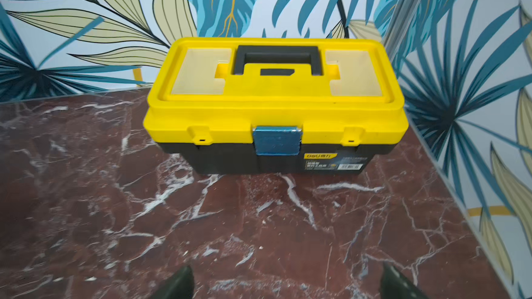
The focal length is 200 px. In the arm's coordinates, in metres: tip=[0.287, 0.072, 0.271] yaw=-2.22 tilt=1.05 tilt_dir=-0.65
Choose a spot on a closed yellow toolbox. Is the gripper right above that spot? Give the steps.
Closed yellow toolbox: pixel (274, 105)
Going straight down, the gripper lands at: (286, 294)
Offset right in the picture ≈ -0.017 m
Offset up in the picture ≈ 0.184 m
Picture right, in the arm's axes = (cos(yaw), sin(yaw)) = (cos(-2.22), sin(-2.22)) = (-0.605, -0.797)
Picture up, in the arm's axes = (-sin(yaw), cos(yaw)) = (0.797, -0.605)
Move = offset right × picture right + offset up × picture up = -0.017 × (-0.605, -0.797) + 0.184 × (0.797, -0.605) = (0.157, -0.098) m
New position = tip + move = (0.287, 0.072) + (0.157, -0.098) = (0.444, -0.026) m
Distance to move = √(0.157² + (-0.098)²) = 0.185 m
Lined up (within 0.02 m)? 0.185 ≥ 0.02, so no
